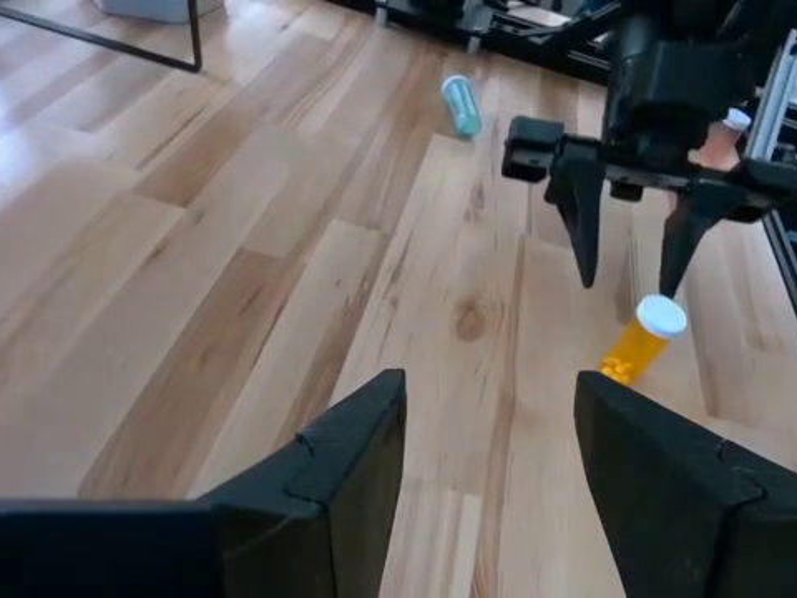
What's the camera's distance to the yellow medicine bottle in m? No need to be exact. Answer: ~0.29 metres
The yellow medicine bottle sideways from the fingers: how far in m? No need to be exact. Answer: Right 0.10 metres
